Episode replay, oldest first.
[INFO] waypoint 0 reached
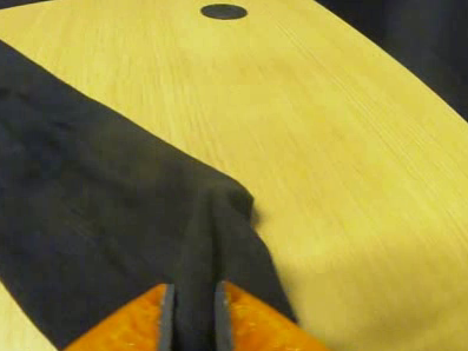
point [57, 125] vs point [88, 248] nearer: Point [88, 248].
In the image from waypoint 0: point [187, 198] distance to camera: 0.186 m.
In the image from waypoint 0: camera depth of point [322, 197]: 0.209 m.
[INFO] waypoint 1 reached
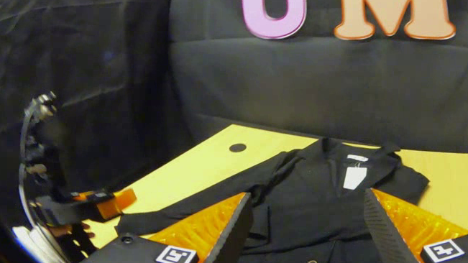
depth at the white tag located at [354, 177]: 0.467 m.
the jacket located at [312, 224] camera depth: 0.367 m.
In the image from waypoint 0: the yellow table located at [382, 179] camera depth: 0.222 m.
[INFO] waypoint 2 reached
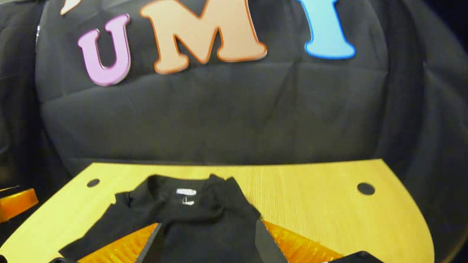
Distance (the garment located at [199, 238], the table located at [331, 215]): 0.292 m.
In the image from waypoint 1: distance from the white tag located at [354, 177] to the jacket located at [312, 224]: 0.181 m.
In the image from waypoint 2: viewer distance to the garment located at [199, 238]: 0.307 m.
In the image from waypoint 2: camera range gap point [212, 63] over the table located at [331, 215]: 0.164 m.
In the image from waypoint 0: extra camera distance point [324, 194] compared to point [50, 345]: 0.077 m.
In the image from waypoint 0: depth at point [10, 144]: 0.214 m.
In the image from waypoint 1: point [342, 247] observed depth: 0.311 m.
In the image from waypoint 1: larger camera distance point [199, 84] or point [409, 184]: Point [199, 84].
